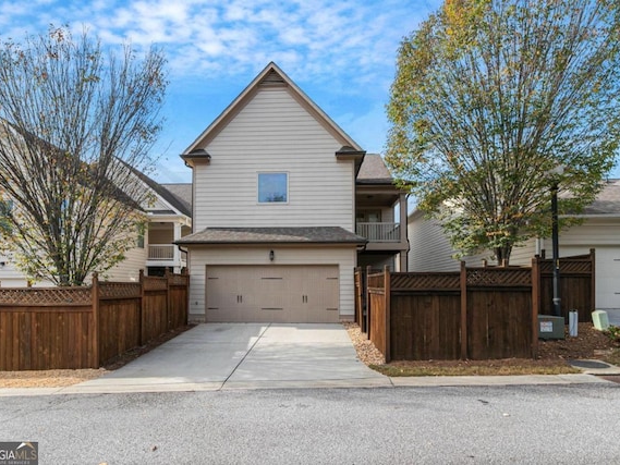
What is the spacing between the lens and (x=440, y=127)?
38.8 ft

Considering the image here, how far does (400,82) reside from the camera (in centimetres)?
1220

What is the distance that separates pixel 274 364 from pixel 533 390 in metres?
4.65

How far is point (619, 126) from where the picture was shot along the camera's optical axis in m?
10.8

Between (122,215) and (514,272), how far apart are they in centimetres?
879

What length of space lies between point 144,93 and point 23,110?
251cm

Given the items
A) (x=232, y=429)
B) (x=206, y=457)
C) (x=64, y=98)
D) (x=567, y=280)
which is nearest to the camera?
(x=206, y=457)

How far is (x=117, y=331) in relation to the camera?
9693 millimetres

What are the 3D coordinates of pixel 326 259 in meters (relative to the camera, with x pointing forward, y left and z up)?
(15.22, -0.56, -0.92)

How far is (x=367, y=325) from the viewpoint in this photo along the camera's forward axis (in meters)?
11.9

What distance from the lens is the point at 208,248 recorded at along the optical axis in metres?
15.4

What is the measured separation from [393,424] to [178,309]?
10454mm

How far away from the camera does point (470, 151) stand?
1167 cm

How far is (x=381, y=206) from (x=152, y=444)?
18650 millimetres

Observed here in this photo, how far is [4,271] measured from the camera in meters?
19.1

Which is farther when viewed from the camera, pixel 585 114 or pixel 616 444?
pixel 585 114

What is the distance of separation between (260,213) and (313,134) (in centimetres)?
342

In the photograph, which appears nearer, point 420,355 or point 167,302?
point 420,355

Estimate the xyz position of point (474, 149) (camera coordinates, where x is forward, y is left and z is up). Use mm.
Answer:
(11667, -4303, 2164)

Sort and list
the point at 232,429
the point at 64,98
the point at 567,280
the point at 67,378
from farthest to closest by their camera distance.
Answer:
the point at 567,280 > the point at 64,98 > the point at 67,378 > the point at 232,429

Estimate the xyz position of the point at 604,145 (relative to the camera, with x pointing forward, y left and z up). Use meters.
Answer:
(10.88, -7.21, 2.13)

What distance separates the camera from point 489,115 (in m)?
11.2

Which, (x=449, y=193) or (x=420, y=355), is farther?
(x=449, y=193)
